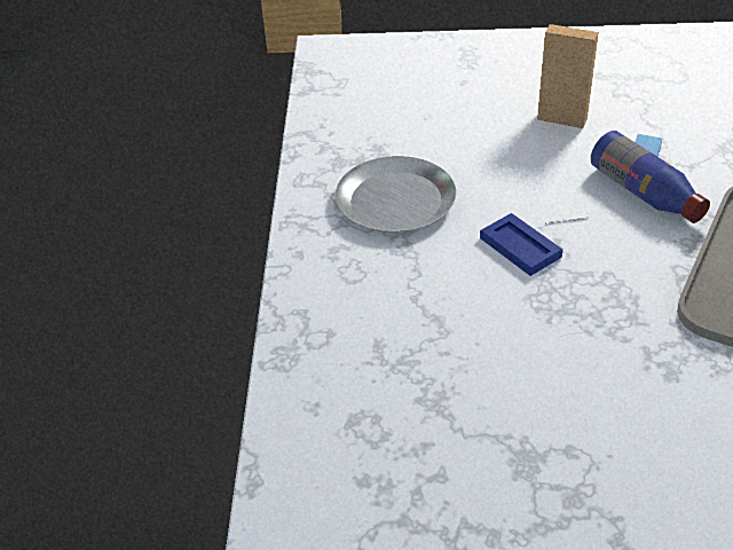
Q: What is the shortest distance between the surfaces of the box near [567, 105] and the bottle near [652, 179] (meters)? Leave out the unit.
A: 0.07
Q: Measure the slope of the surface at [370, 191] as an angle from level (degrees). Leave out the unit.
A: 0
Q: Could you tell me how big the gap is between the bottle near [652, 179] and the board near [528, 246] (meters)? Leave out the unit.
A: 0.12
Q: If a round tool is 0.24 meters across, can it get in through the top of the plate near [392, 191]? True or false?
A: False.
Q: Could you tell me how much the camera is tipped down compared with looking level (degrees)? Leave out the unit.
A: 43
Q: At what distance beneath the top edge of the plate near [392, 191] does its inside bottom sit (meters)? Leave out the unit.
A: 0.01
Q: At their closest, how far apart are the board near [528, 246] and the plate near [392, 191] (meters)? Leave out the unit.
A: 0.05
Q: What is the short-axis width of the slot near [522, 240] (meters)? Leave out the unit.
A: 0.02
